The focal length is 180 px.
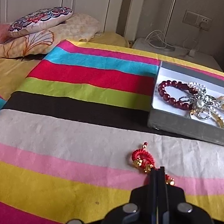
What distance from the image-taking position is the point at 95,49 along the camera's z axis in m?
0.436

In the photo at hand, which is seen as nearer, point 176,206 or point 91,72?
point 176,206

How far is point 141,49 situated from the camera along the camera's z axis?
879 millimetres

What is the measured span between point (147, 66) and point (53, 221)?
341 mm

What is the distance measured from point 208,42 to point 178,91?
2.997 feet

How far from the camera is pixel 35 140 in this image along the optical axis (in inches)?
8.09

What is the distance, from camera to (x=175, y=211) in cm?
6.9

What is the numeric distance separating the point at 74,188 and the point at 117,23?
106.4cm

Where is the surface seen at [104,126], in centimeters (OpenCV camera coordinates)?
(-1.0, 1.9, 23.1)

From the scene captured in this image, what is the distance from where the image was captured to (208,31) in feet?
3.028

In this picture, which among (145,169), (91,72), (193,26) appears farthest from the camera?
(193,26)

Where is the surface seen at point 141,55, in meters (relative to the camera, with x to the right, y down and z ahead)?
(0.068, -0.143, 0.431)

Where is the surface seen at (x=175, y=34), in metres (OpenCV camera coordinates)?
(0.367, -0.494, 1.000)

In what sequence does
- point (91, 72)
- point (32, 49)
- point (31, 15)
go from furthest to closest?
point (31, 15), point (32, 49), point (91, 72)

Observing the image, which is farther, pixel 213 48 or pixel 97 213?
pixel 213 48

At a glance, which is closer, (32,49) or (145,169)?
(145,169)

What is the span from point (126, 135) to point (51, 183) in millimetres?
107

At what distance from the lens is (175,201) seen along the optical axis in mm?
78

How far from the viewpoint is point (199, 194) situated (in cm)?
15.9

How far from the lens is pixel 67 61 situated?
0.371 meters

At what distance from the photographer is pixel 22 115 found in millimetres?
238

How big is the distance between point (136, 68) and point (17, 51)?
0.684 m

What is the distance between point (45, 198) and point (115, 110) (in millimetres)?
153
